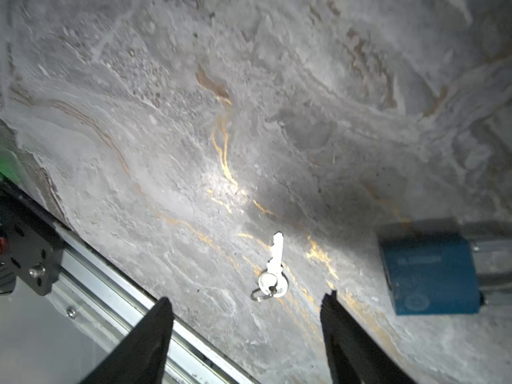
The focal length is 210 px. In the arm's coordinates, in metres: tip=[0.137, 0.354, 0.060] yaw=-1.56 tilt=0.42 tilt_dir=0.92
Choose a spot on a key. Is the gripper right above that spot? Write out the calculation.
Key: at (274, 265)
Where the gripper would land: (270, 252)
Error right in the image ≈ 0.003 m
Error up in the image ≈ -0.009 m
Image right, in the arm's axes = (cos(yaw), sin(yaw)) = (cos(-1.56), sin(-1.56)) = (0.011, -1.000)
Image up, in the arm's axes = (-sin(yaw), cos(yaw)) = (1.000, 0.011)
Move = error right · image right + error up · image up = 0.003 · (0.011, -1.000) + (-0.009) · (1.000, 0.011) = (-0.009, -0.003) m
Goal = tip + move = (0.137, 0.354) + (-0.009, -0.003) = (0.128, 0.351) m
Distance to move = √((-0.009)² + (-0.003)²) = 0.009 m
Lined up (within 0.02 m)? 0.009 < 0.02, so yes
